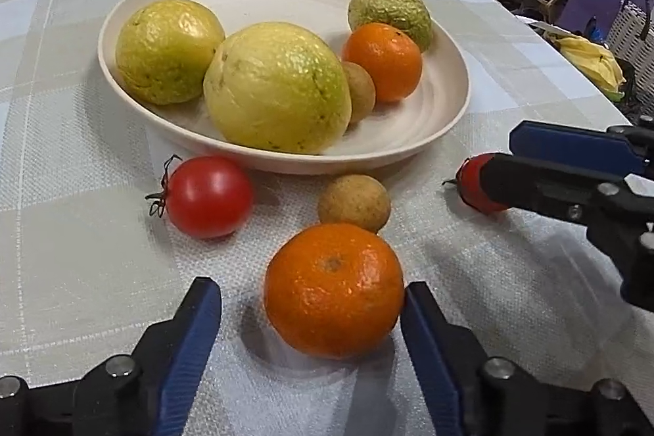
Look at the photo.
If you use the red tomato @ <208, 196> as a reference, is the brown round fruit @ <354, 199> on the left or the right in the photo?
Right.
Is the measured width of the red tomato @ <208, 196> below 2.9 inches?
Yes.
